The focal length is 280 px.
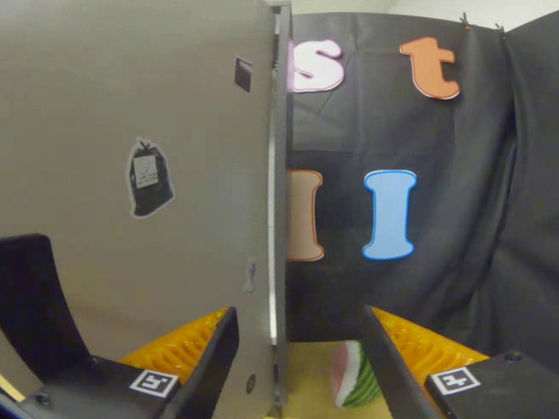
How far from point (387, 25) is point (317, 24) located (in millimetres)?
263

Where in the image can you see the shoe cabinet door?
[96,165]

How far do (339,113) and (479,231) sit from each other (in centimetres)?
64.5

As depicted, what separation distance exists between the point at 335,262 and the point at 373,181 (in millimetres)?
307

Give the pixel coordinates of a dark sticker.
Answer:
(149, 178)

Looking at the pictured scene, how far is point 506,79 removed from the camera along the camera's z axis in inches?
25.06

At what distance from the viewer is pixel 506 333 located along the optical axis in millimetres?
599

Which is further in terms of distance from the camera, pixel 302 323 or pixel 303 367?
pixel 302 323

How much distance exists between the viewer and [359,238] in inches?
32.30

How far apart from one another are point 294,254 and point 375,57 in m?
0.795

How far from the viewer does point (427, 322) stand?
32.84 inches

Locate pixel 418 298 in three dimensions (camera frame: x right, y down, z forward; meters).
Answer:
(0.461, 0.350, 0.817)

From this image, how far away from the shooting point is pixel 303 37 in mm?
831

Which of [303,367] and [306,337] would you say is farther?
[306,337]

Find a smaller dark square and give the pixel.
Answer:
[242,74]

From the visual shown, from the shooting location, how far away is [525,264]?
603mm

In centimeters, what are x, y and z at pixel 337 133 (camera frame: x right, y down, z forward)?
(17.4, -26.6, 81.1)

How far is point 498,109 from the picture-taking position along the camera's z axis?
2.162 ft

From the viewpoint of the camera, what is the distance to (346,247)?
830 mm

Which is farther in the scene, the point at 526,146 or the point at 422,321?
the point at 422,321
